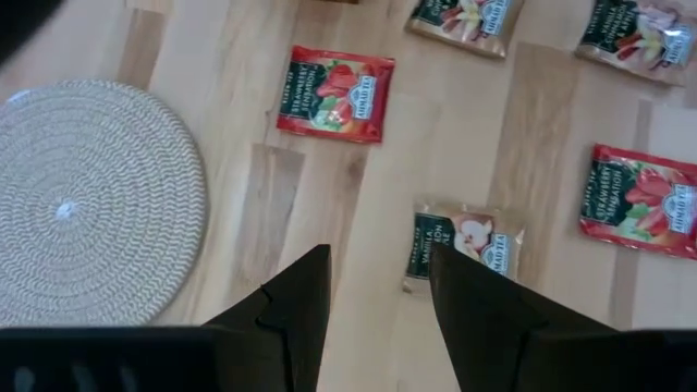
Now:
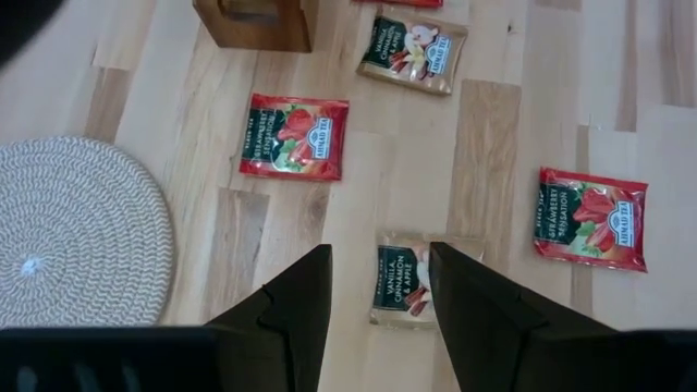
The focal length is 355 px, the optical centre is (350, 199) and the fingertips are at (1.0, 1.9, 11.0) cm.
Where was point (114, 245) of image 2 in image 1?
[147, 194]
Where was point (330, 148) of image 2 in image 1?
[372, 108]
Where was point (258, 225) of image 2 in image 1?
[292, 184]
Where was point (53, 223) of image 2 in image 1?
[88, 169]
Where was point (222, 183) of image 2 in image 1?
[258, 138]
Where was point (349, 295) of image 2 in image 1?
[381, 261]
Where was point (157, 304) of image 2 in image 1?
[188, 256]
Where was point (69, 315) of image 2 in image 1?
[103, 260]
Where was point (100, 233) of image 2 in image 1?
[134, 181]
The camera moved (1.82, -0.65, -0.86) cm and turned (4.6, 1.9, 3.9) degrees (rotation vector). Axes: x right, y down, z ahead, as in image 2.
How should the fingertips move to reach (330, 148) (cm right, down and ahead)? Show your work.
Same point in image 1: (372, 108)
Lens distortion: small
With the camera's turn undone = (372, 108) rotated by (-4.6, -1.9, -3.9) degrees = (355, 137)
Disparity in x = 355 - 330 = 25 px
Pixels from centre = 355 - 350 = 5 px
Depth = (focal length × move right - pixels from centre × move ahead) / disparity = (355 × 1.82 - 5 × (-0.86)) / 25 = (646.1 - (-4.3)) / 25 = 650.4 / 25 = 26.0 cm
Right of the camera = (x - centre x) × depth / focal length = (330 - 350) × 26.0 / 355 = -1.5 cm
Down from the camera = (y - centre y) × depth / focal length = (148 - 199) × 26.0 / 355 = -3.7 cm
From the fingertips = (right, down, depth) - fingertips = (-1.5, -3.7, 26.0) - (1.0, 1.9, 11.0) = (-2.5, -5.6, 15.0) cm
Between the fingers? no
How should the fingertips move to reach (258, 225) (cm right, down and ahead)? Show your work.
Same point in image 1: (292, 184)
Lens distortion: small
With the camera's turn undone = (292, 184) rotated by (-4.6, -1.9, -3.9) degrees = (280, 217)
Disparity in x = 280 - 258 = 22 px
Pixels from centre = 280 - 350 = -70 px
Depth = (focal length × move right - pixels from centre × move ahead) / disparity = (355 × 1.82 - (-70) × (-0.86)) / 22 = (646.1 - 60.2) / 22 = 585.9 / 22 = 26.6 cm
Right of the camera = (x - centre x) × depth / focal length = (258 - 350) × 26.6 / 355 = -6.9 cm
Down from the camera = (y - centre y) × depth / focal length = (225 - 199) × 26.6 / 355 = 1.9 cm
From the fingertips = (right, down, depth) - fingertips = (-6.9, 1.9, 26.6) - (1.0, 1.9, 11.0) = (-7.9, 0.0, 15.6) cm
Between the fingers? no
